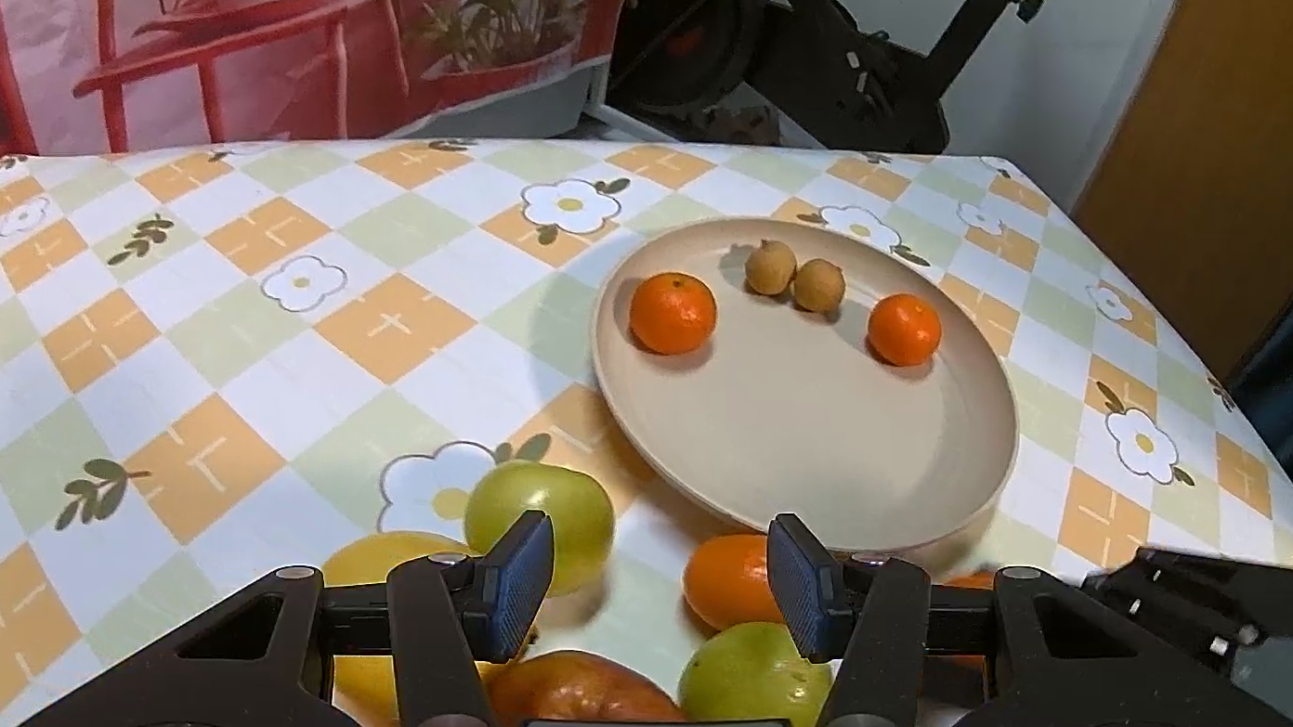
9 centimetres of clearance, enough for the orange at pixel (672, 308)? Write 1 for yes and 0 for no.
1
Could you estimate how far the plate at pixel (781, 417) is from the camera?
Approximately 29.4 centimetres.
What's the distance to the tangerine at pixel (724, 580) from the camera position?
About 20.9 centimetres from the camera.
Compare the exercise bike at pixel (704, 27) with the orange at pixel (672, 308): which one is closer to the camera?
The orange is closer to the camera.
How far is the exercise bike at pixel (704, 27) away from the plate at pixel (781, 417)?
Approximately 113.3 centimetres.
